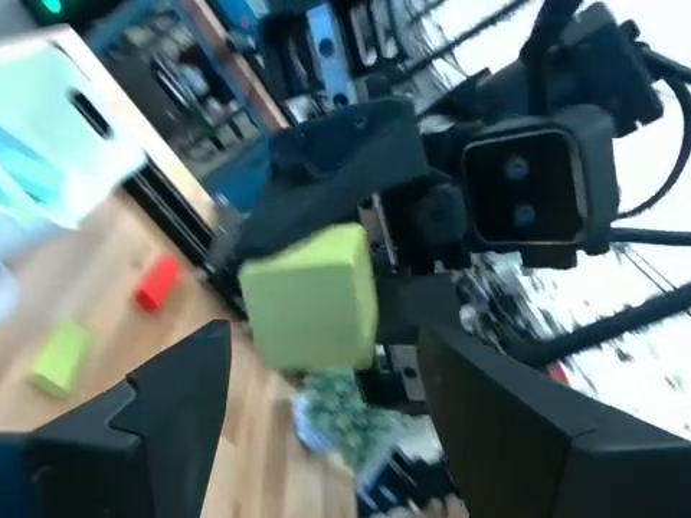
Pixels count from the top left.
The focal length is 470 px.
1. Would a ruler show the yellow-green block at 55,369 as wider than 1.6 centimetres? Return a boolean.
true
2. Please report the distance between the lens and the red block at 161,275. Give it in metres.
around 0.548 metres
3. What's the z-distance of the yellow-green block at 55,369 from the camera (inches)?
around 14.5 inches
